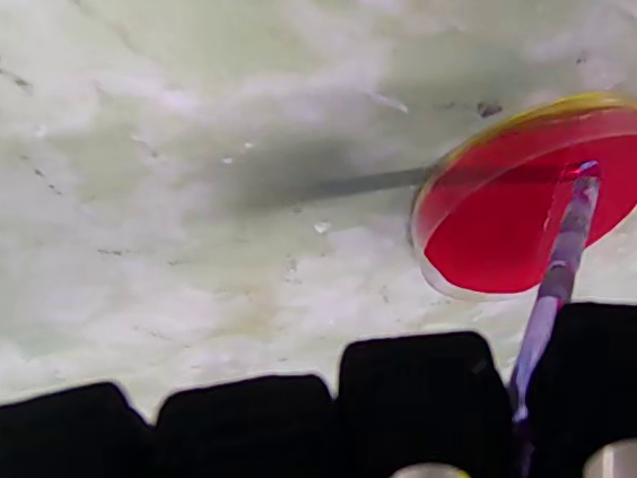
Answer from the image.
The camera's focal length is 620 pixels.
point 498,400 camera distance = 6.4 cm
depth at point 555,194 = 17.4 cm
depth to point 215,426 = 6.7 cm
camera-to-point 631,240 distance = 22.7 cm
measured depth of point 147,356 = 23.2 cm
